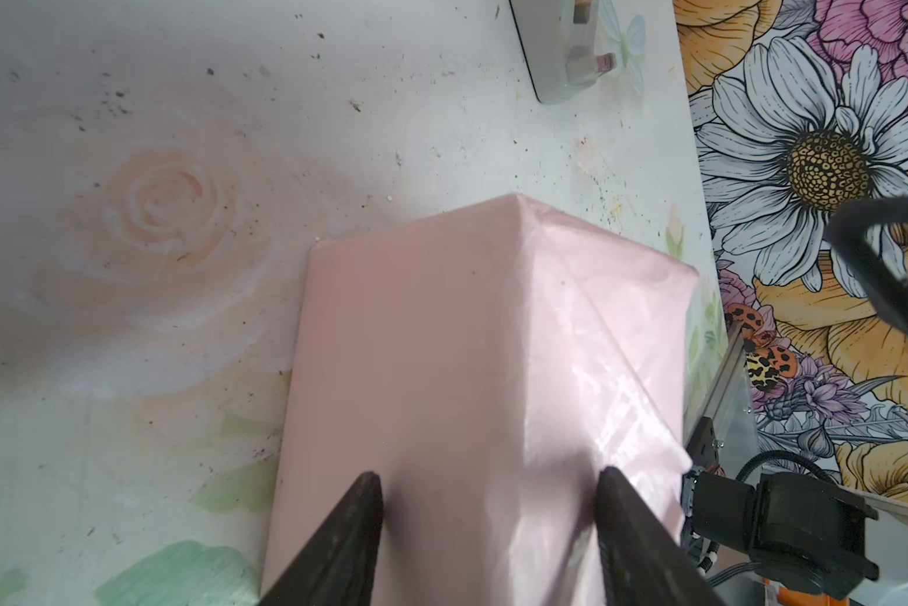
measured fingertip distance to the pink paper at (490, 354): 3.6cm.
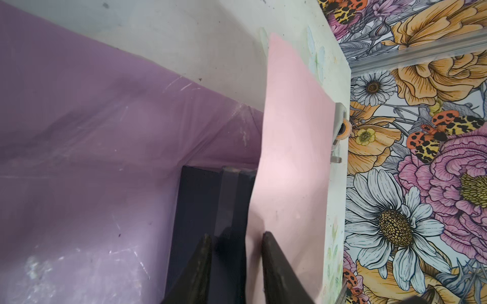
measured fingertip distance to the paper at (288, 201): 4.0cm.
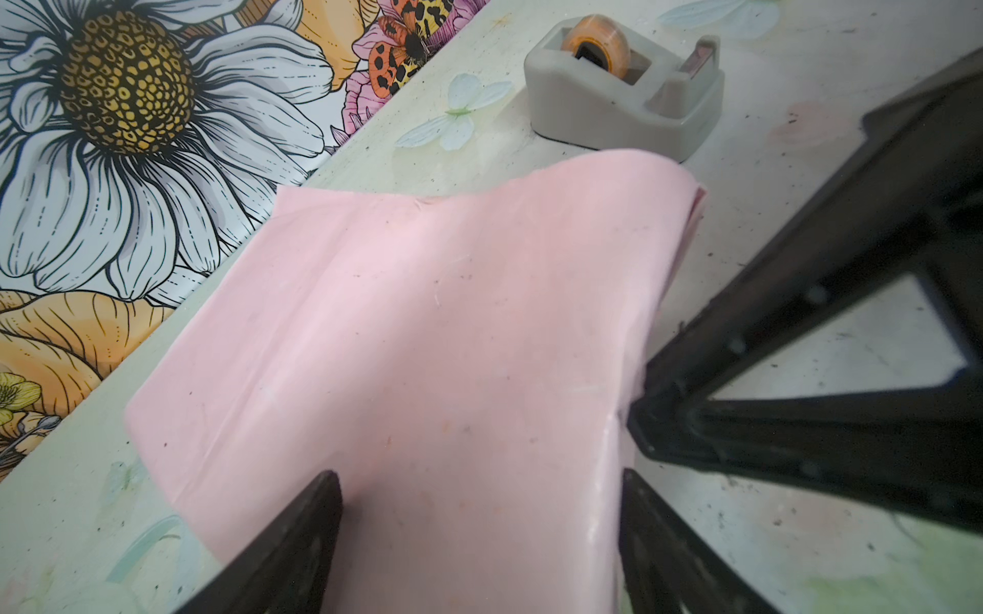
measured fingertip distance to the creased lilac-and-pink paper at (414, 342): 4.6cm.
